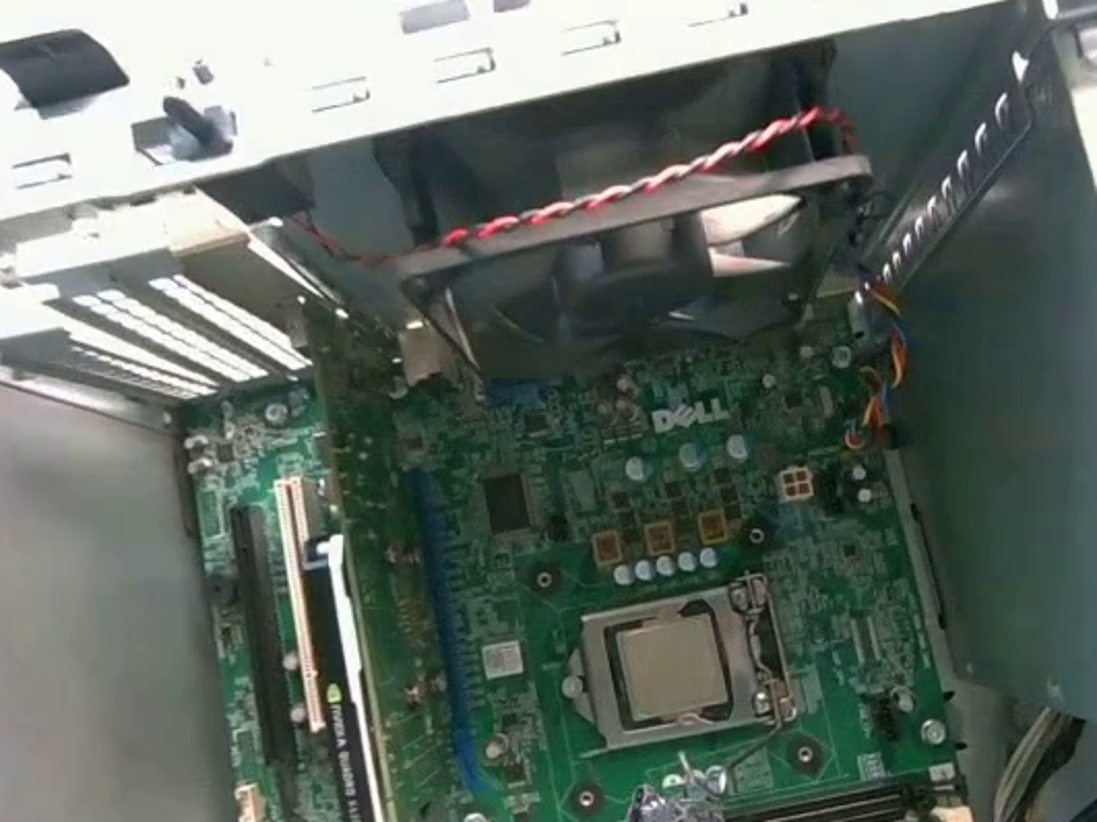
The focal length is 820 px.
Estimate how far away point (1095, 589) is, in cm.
17.9
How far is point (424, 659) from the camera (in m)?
0.254
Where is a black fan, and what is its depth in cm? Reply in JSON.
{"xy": [701, 257], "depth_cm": 18.5}
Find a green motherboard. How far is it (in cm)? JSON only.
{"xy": [633, 577], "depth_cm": 28.3}
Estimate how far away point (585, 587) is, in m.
0.284
